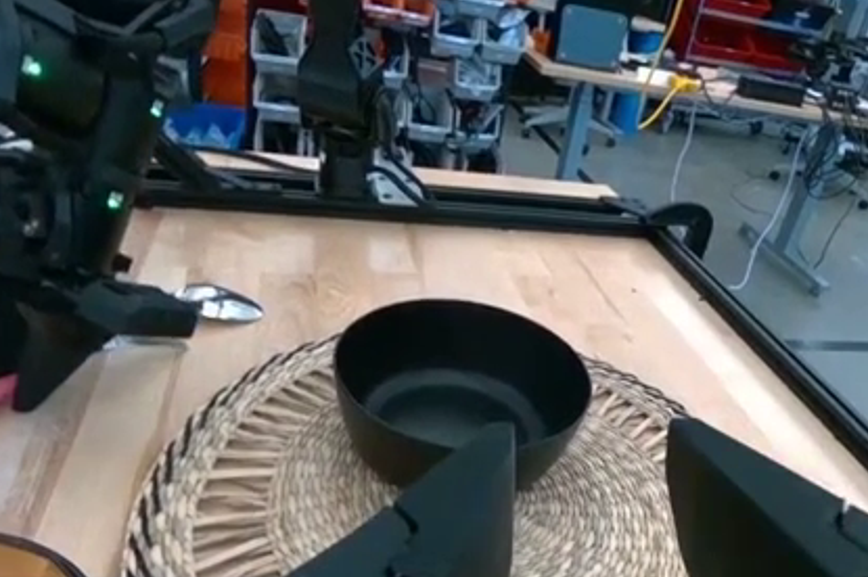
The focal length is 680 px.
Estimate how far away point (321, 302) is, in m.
0.573
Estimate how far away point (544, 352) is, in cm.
47.7
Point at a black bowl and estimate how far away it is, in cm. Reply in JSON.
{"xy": [452, 366], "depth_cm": 49.6}
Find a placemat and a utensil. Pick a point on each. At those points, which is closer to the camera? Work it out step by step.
Placemat: pixel (262, 490), depth ≈ 38.0 cm
Utensil: pixel (224, 306), depth ≈ 53.1 cm
Comparison: 38.0 < 53.1
Answer: placemat
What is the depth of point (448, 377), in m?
0.495
